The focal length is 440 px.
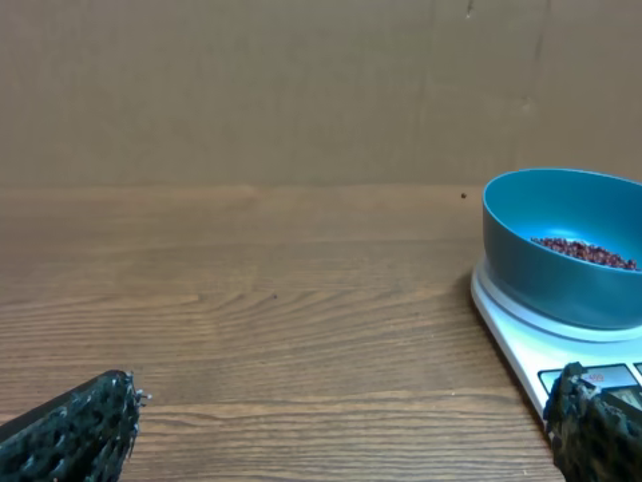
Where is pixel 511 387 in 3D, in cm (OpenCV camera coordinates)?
(13.7, 10.5, 30.2)

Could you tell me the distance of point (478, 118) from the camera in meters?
0.577

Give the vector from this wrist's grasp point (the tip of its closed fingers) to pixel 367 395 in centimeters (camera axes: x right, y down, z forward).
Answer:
(2.7, 7.3, 20.4)

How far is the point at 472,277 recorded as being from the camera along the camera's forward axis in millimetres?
387

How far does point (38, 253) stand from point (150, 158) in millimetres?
192

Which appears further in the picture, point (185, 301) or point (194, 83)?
point (194, 83)

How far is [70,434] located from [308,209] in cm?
47.8

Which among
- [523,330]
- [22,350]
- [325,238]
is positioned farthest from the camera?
[325,238]

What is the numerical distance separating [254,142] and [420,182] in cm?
23.9

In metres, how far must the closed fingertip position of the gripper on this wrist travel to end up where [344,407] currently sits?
0.211

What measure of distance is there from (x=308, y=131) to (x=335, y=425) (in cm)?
40.2

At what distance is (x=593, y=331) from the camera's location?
0.293 m

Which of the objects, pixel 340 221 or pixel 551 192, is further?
pixel 340 221

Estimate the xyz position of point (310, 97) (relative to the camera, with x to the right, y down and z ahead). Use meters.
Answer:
(-0.012, -0.185, 0.560)

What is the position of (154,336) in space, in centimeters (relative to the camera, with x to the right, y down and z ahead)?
(-13.2, 7.6, 35.4)

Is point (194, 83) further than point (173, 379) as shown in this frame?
Yes

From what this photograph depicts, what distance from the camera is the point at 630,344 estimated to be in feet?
0.989

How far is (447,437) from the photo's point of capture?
27.0 cm

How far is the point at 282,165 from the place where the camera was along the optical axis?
60.5cm

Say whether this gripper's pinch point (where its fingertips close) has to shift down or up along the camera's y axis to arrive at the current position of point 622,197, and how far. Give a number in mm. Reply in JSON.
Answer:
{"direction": "up", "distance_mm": 72}

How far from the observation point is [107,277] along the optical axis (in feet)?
1.393

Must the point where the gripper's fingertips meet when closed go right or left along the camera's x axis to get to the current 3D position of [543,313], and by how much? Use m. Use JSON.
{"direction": "right", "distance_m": 0.156}

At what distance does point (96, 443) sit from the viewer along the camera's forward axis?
85 millimetres

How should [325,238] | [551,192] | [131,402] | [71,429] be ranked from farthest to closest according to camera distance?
[325,238] → [551,192] → [131,402] → [71,429]

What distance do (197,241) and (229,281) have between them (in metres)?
0.089

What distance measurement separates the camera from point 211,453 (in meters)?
0.265

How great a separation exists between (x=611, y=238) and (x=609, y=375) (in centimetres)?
14.6
